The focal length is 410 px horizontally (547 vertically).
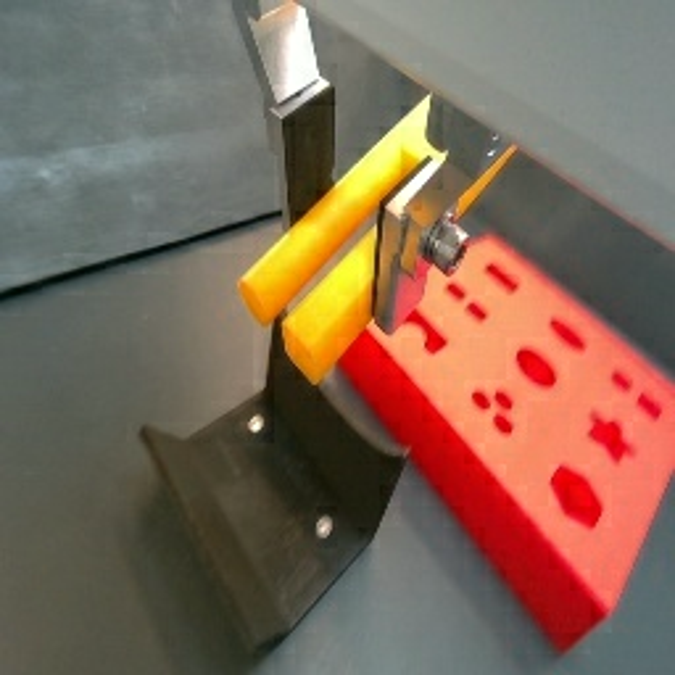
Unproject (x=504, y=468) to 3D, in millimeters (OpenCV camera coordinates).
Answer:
(119, 66, 277)

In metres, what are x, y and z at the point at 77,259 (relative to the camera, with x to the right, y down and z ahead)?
(-0.223, -0.052, 0.361)

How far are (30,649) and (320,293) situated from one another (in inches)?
8.37

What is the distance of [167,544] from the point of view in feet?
0.823

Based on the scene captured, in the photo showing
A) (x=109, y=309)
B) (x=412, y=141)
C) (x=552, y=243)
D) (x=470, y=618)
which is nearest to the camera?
(x=412, y=141)

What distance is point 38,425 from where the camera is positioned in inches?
10.88

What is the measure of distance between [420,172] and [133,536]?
0.236 meters

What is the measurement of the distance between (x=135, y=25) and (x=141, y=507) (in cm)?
35.8

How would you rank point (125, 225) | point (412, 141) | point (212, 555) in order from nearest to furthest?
point (412, 141), point (212, 555), point (125, 225)

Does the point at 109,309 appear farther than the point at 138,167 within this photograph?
No

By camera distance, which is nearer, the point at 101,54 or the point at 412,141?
the point at 412,141

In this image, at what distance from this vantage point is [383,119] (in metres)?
0.617

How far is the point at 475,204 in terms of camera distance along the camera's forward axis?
0.603m

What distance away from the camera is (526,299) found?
0.411 m

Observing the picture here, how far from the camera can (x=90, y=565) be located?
9.26 inches

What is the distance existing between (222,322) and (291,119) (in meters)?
0.263

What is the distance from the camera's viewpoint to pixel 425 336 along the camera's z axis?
0.358 m

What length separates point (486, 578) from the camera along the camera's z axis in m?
0.284

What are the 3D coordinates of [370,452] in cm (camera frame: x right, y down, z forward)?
(2.5, 5.3, 25.3)

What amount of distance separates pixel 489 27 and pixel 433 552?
0.273 metres

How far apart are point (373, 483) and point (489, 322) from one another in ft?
0.597

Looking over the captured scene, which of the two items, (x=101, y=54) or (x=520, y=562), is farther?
(x=101, y=54)

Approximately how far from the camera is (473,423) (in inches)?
11.61
